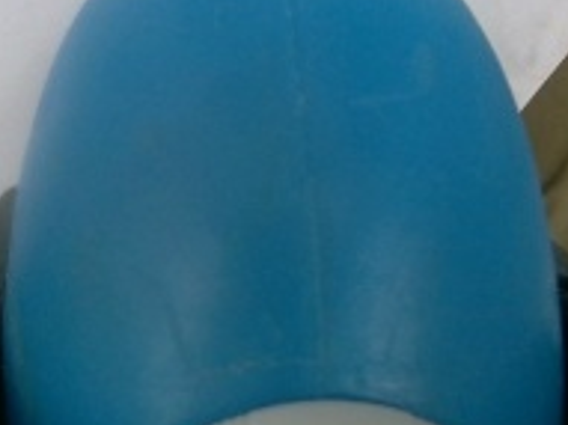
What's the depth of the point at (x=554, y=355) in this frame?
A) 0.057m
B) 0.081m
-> B
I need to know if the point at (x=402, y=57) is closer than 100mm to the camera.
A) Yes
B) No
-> A
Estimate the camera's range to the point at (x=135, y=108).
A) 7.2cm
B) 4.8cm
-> A
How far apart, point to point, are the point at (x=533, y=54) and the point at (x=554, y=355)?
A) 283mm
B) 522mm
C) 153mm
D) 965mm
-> C
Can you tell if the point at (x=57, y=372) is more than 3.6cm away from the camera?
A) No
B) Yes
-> B
